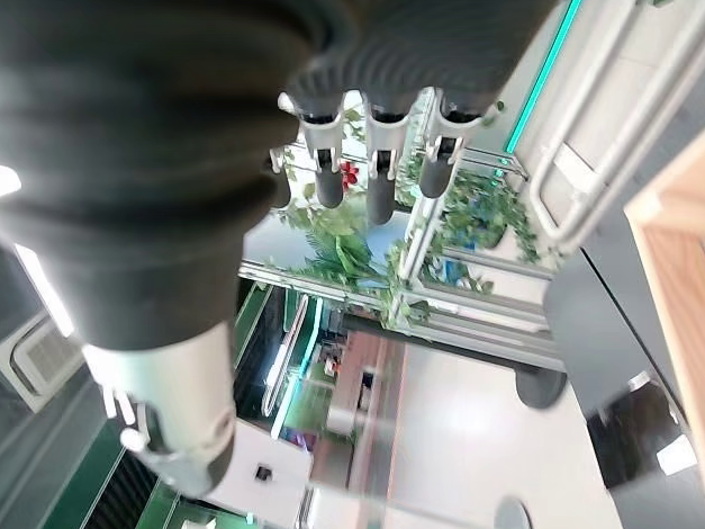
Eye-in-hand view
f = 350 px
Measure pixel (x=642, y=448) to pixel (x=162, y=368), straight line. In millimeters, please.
Roughly 575 mm
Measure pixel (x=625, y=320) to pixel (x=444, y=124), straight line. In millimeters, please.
Roughly 540 mm
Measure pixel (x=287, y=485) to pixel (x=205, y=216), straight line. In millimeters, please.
Roughly 1220 mm
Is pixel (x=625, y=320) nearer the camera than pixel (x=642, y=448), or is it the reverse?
Pixel (x=642, y=448)
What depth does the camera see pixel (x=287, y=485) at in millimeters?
Roughly 1048 mm
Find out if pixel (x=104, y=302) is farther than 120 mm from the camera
No
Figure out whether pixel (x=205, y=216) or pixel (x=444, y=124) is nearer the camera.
Pixel (x=205, y=216)
